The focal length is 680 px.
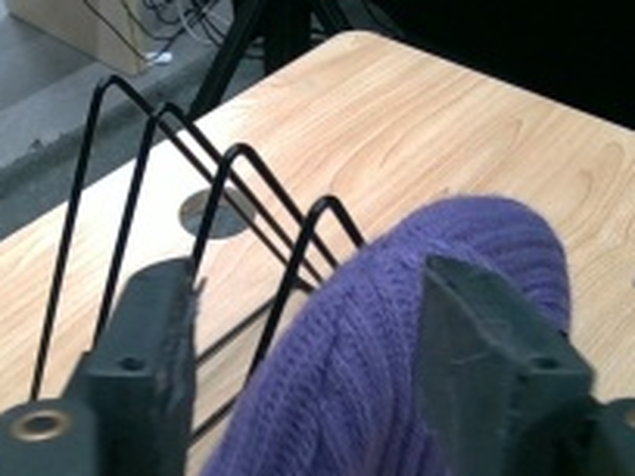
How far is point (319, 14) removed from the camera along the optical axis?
147.7 cm

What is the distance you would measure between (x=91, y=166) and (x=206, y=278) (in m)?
1.082

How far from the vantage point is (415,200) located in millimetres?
443

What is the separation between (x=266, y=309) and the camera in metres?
0.373

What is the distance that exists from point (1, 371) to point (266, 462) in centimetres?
25.4

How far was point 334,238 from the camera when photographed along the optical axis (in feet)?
1.366

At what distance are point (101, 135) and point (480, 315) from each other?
1.471m

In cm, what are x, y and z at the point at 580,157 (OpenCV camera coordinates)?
(17.5, -5.4, 48.0)

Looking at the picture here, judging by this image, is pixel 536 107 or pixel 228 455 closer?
pixel 228 455

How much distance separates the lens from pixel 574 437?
77 millimetres

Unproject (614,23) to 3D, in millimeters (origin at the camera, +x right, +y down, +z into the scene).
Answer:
(512, -373, 1262)

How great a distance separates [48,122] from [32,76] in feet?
0.692

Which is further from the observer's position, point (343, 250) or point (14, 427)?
point (343, 250)

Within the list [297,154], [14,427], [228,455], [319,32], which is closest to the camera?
[14,427]

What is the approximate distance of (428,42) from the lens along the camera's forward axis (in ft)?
5.137

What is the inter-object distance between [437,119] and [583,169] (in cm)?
10.5

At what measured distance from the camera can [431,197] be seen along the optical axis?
1.459ft

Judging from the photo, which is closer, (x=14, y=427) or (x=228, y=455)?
(x=14, y=427)

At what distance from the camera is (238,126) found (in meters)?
0.495

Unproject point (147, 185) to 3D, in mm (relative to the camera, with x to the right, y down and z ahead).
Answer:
(-115, -35, 447)

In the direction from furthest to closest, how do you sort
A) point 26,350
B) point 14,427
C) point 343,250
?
point 343,250, point 26,350, point 14,427

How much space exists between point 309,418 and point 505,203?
89 mm

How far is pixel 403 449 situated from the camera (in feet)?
0.498
